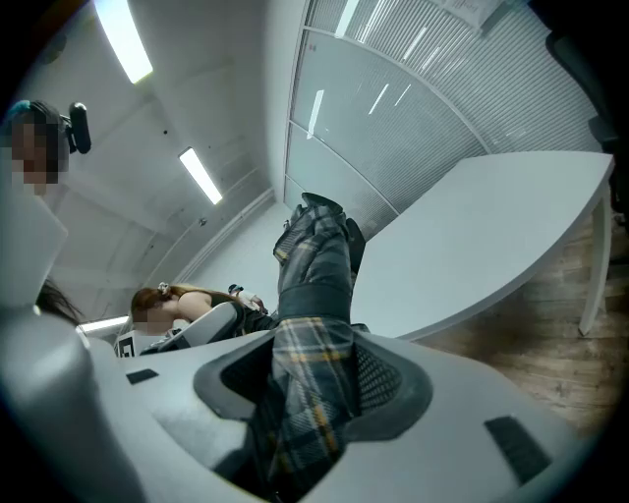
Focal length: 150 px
point (215, 264) minus point (217, 179) depth:
0.45 metres
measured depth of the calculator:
not in this picture
umbrella position in the image:
(313, 334)
